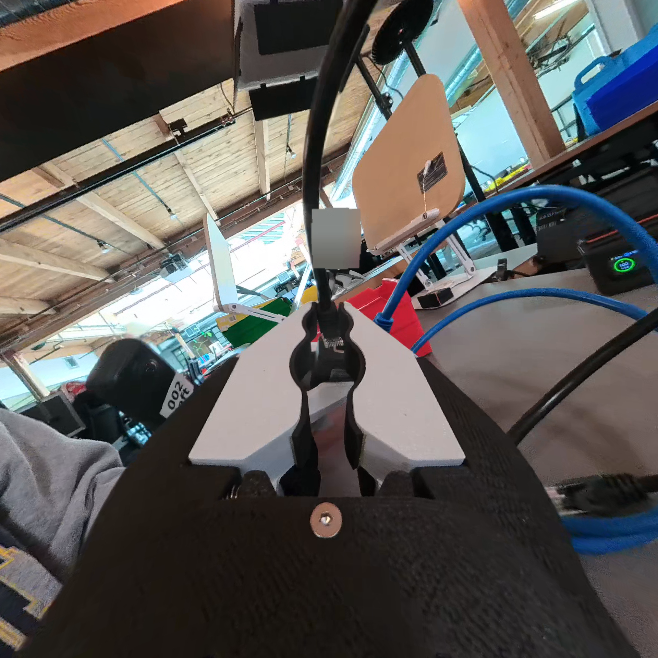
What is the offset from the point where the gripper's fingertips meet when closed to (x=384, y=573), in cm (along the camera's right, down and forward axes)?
(0.9, 5.2, -11.0)

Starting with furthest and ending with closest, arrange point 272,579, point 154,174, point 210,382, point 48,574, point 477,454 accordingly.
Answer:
1. point 154,174
2. point 48,574
3. point 210,382
4. point 477,454
5. point 272,579

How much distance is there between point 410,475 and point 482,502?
0.015 metres

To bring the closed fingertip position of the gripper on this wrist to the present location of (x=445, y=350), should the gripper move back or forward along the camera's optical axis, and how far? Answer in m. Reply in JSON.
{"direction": "forward", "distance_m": 0.206}

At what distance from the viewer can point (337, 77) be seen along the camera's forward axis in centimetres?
7.2

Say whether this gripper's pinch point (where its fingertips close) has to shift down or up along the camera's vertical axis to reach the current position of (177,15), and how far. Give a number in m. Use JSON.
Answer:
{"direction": "up", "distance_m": 2.051}

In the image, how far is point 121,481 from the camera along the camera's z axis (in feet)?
0.199

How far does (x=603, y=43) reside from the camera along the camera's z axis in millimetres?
2496

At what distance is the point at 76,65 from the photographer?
68.19 inches

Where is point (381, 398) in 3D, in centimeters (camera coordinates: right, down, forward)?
(1.5, 2.0, 8.0)

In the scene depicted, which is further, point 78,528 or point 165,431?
point 78,528

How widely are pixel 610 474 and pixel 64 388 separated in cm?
288.3

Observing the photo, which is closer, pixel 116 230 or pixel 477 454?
pixel 477 454

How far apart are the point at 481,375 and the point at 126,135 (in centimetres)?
434.6

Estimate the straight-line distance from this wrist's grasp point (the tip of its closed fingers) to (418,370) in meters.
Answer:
0.075

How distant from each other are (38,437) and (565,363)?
0.521 metres

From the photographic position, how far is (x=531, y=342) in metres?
0.271

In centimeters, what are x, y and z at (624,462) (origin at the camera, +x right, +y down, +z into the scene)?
(14.7, 6.6, 13.7)

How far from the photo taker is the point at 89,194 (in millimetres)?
3368

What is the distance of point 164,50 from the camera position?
1816 mm

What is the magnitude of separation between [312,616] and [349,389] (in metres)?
0.146

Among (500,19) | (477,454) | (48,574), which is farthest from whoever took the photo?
(500,19)

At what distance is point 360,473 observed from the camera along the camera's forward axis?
0.229 m

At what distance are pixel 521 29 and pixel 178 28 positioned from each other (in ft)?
12.255

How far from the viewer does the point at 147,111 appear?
183.7 centimetres

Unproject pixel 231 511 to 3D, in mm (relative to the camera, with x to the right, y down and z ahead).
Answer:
(-18, 34, 51)
